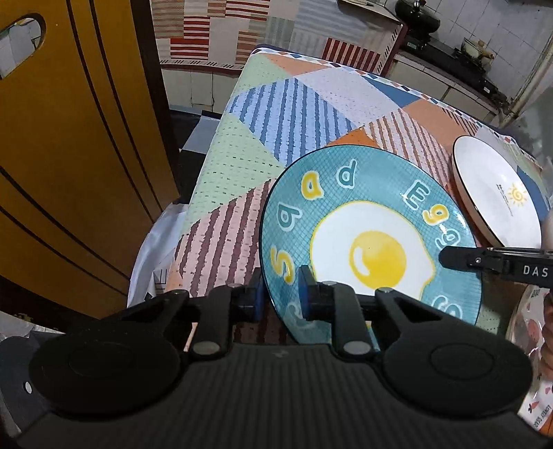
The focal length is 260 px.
the depth at pixel (x=282, y=27) (centimeters)? A rough figure will do. Just the number. Answer: 88
the depth at pixel (x=151, y=197) (centimeters)? A rough figure will do. Just the number. Answer: 42
the depth at pixel (x=371, y=134) (centimeters)? A rough figure will do. Just the number. Answer: 29
the depth at pixel (x=252, y=54) (centimeters)? A rough figure will do. Just the number. Answer: 36
the depth at pixel (x=83, y=70) (centimeters)? A rough figure will do. Just the number. Answer: 20
